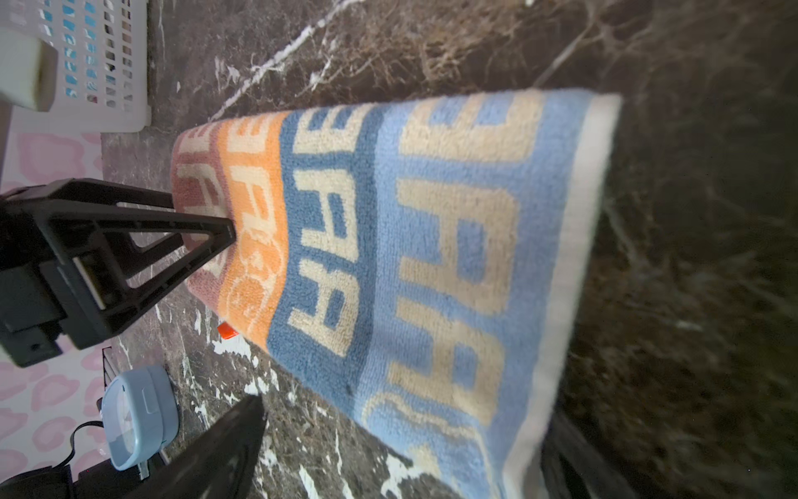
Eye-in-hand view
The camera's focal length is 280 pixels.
### Of the two upright gridlines in a rule-of-thirds overlay, which one, left or right, is more distant from the white basket at (95, 32)?
(1) right
(2) left
1

### In a selfie-style mirrored version of this photo, is the white basket at (95, 32) on the left side?
(1) yes
(2) no
2

